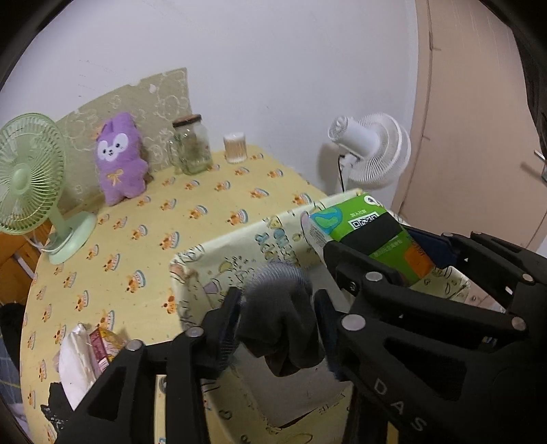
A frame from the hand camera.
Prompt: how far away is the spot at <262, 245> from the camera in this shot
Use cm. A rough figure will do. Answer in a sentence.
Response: The distance between the lens and the spot at <262, 245> is 18 centimetres.

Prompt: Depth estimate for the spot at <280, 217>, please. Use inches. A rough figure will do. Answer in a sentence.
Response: The distance from the camera to the spot at <280, 217> is 7 inches.

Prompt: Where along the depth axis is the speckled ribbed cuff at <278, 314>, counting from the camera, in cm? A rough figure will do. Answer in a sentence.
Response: In camera coordinates, the speckled ribbed cuff at <278, 314> has a depth of 8 centimetres.

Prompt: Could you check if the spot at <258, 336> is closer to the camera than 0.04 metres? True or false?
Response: False

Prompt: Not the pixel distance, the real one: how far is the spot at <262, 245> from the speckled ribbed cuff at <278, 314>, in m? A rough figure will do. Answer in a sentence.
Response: The spot at <262, 245> and the speckled ribbed cuff at <278, 314> sit about 0.10 metres from each other.

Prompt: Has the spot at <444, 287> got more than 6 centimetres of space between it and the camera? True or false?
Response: True

